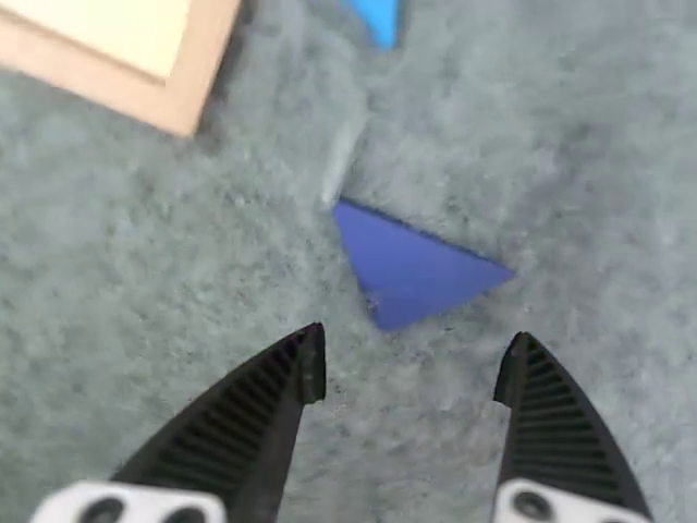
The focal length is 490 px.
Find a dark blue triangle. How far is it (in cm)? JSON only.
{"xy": [419, 272], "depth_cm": 15.6}
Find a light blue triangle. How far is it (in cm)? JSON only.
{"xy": [378, 16], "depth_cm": 12.9}
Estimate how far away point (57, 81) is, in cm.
11.9
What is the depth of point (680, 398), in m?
0.210
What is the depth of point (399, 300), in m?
0.158
